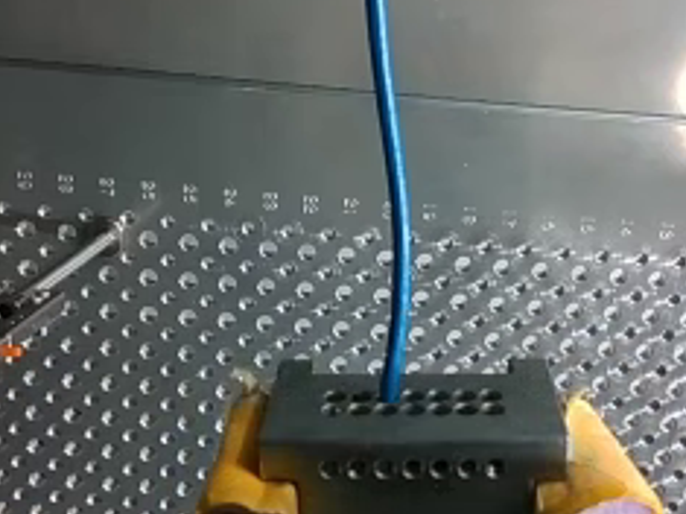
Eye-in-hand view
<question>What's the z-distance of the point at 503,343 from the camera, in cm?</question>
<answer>45.5 cm.</answer>
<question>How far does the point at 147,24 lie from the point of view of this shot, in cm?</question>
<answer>Somewhere near 42.5 cm.</answer>
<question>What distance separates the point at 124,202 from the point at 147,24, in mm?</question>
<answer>~86 mm</answer>
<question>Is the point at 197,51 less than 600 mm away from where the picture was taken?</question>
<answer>Yep.</answer>
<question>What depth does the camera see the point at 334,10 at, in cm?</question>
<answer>It's about 41.7 cm away.</answer>
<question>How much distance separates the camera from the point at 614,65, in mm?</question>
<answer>417 mm or so.</answer>
